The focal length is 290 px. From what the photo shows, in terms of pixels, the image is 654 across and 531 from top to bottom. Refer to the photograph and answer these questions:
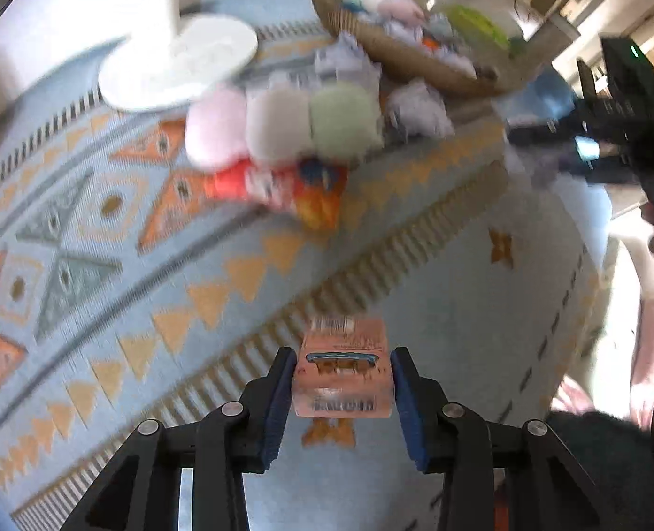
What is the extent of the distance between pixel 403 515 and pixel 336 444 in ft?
0.251

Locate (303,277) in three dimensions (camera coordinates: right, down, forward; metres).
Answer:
(-0.013, 0.007, 0.159)

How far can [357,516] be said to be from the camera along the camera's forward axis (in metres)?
0.122

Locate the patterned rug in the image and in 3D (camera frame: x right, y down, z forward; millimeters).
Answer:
[109,268], at (-124, 0, 130)

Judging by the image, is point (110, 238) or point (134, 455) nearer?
point (134, 455)

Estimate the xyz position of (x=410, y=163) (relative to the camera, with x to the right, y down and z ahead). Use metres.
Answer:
(0.064, -0.080, 0.207)

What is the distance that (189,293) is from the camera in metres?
0.139

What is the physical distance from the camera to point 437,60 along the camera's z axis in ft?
0.612

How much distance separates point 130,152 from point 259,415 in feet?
0.605

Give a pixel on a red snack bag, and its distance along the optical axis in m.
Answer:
(288, 187), 0.165 m

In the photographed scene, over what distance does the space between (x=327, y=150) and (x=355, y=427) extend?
16.3cm

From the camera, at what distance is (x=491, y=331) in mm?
183

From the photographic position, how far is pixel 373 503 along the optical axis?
0.127 metres

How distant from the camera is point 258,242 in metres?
0.158

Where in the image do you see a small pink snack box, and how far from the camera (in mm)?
(344,370), 100 mm

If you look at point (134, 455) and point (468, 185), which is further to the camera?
point (468, 185)

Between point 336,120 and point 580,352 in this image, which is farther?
point 580,352

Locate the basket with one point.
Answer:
(419, 65)

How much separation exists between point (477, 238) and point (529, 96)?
436 millimetres

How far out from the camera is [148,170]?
152mm

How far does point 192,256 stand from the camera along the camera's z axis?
0.145 meters
